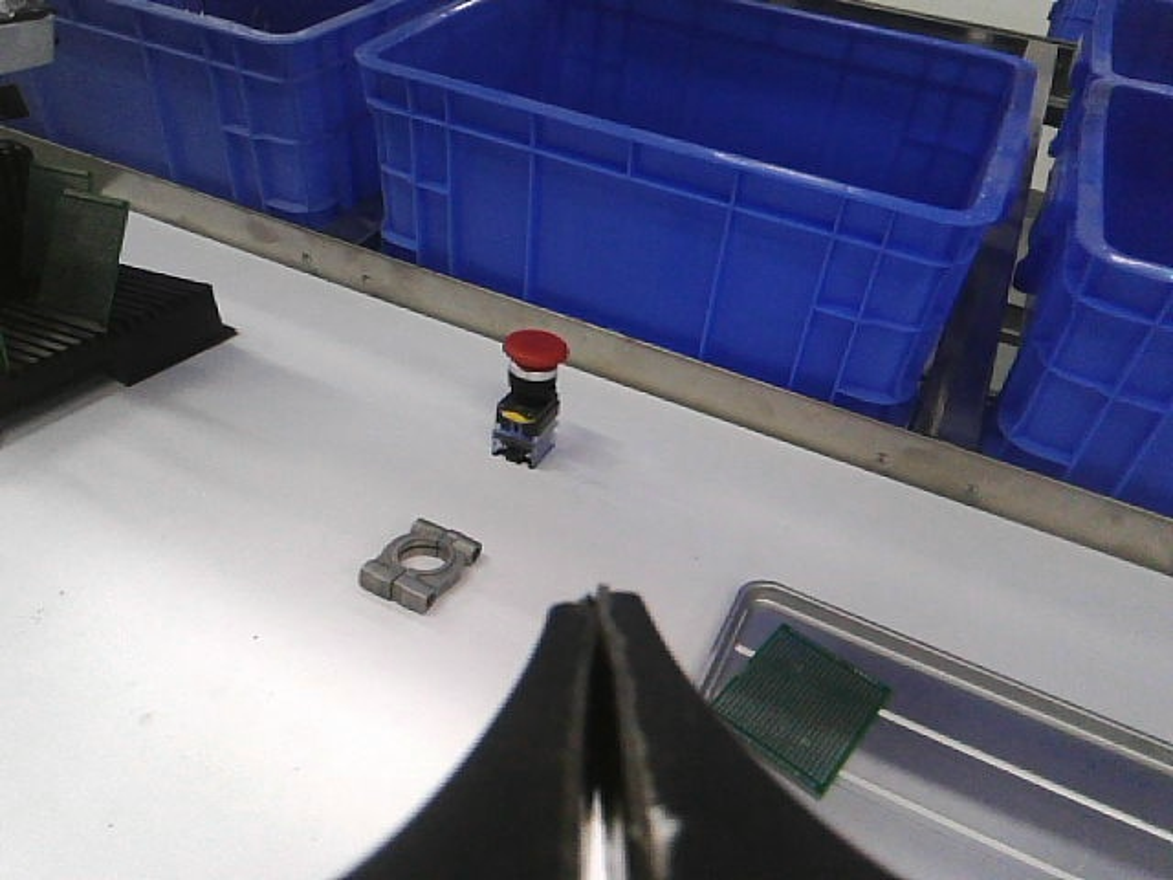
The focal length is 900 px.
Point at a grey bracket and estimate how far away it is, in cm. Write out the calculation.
Location: (385, 576)
Edges: (385, 598), (452, 531)
Apparent size = sqrt((452 - 385)^2 + (598 - 531)^2) = 95 px
Physical size ≈ 5.0 cm
Distance = focal length * physical size / apparent size = 900 * 5.0 / 95 = 47.4 cm
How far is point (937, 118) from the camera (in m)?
0.756
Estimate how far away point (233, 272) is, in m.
0.710
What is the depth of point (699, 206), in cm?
56.1
